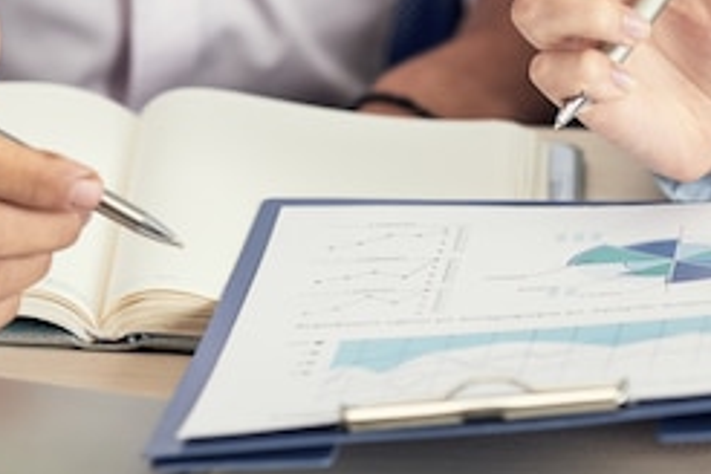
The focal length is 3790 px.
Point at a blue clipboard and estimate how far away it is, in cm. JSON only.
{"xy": [504, 397], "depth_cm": 113.4}
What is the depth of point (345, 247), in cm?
125.7
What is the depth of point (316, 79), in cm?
174.9
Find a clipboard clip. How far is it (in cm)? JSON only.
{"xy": [484, 406], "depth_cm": 112.7}
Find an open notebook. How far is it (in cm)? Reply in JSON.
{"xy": [186, 186], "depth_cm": 133.4}
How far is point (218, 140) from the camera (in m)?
1.39
